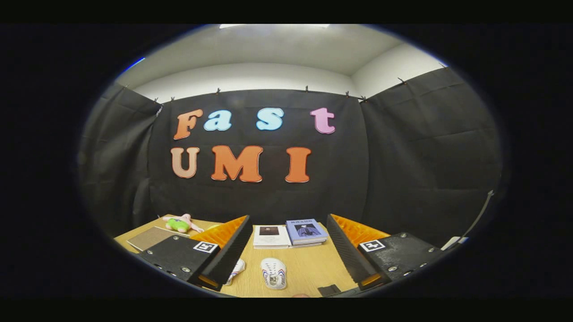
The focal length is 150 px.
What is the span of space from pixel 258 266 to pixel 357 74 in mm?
2662

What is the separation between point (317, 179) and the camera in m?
1.012

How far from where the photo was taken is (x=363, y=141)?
3.474 ft

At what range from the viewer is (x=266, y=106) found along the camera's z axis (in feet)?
3.320

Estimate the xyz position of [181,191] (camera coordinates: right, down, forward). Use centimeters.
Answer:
(-84.3, 21.8, 88.4)

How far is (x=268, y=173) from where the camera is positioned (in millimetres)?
976

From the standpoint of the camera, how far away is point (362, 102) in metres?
1.143

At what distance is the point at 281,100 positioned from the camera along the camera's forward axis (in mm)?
1030

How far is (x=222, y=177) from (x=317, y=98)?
101.9 cm

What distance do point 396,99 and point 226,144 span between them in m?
1.349

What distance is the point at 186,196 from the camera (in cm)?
88.8

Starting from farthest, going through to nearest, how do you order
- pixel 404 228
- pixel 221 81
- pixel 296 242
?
1. pixel 221 81
2. pixel 404 228
3. pixel 296 242

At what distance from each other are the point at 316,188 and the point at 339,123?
61.1 centimetres

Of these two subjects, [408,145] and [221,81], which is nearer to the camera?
[408,145]

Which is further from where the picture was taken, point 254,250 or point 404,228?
point 404,228

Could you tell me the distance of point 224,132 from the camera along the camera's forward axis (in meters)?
0.959

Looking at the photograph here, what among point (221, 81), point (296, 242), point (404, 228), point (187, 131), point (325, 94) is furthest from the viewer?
point (221, 81)

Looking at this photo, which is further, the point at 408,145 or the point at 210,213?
the point at 210,213

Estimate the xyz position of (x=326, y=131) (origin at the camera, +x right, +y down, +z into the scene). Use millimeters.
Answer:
(268, -309, 1050)

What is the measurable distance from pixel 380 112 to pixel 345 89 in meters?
0.974

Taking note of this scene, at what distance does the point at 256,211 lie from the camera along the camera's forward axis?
94.6cm

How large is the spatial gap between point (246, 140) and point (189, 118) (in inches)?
22.90

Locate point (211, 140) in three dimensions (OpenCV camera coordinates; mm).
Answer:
(-576, -221, 944)
